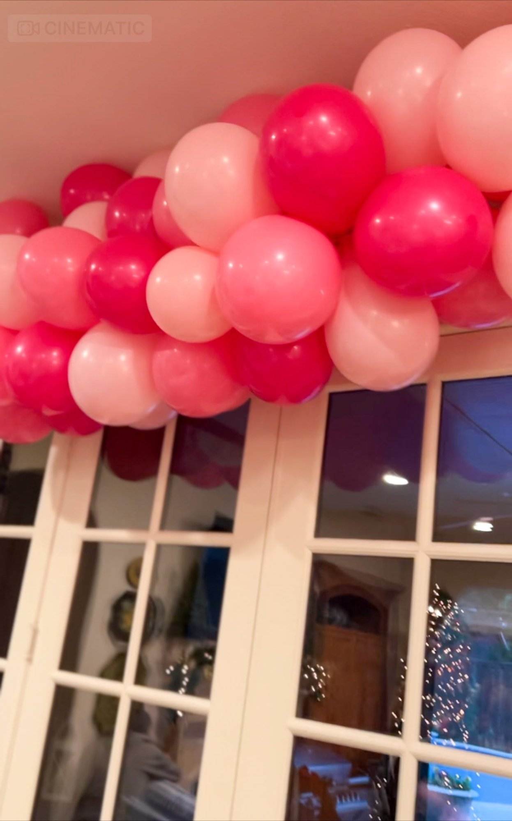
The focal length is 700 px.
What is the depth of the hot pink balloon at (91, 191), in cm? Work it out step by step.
Edge pixels: (60, 201), (130, 174)
True span ~ 19.8 cm
Apparent span = sqrt((130 - 60)**2 + (201 - 174)**2) = 75 px
Distance from the camera = focal length * true span / apparent span = 700 * 19.8 / 75 = 184.8 cm
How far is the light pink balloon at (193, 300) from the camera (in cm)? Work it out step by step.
Edge pixels: (190, 246), (190, 343)
True span ~ 18.2 cm
Apparent span = 343 - 246 = 97 px
Distance from the camera = focal length * true span / apparent span = 700 * 18.2 / 97 = 131.3 cm
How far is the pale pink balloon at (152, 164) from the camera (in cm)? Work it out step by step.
Edge pixels: (134, 176), (171, 149)
True span ~ 10.9 cm
Apparent span = sqrt((171 - 134)**2 + (176 - 149)**2) = 46 px
Distance from the camera = focal length * true span / apparent span = 700 * 10.9 / 46 = 165.9 cm
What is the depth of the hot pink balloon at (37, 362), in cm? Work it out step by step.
Edge pixels: (42, 322), (42, 411)
True span ~ 20.0 cm
Apparent span = 411 - 322 = 89 px
Distance from the camera = focal length * true span / apparent span = 700 * 20.0 / 89 = 157.3 cm
